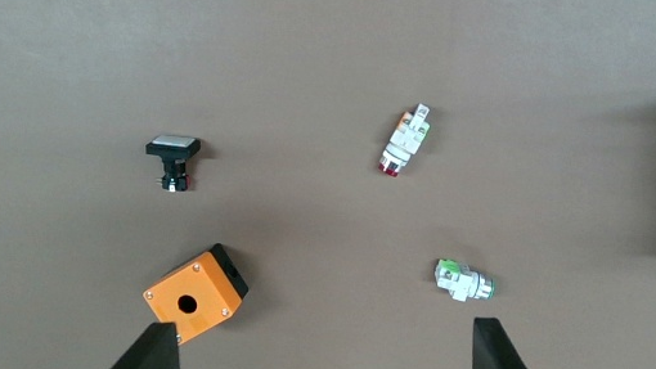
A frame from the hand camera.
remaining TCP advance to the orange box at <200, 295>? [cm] About 35.9 cm.
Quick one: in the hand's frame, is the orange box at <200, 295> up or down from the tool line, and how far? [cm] Down: 13.3 cm.
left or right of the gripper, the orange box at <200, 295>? Left.
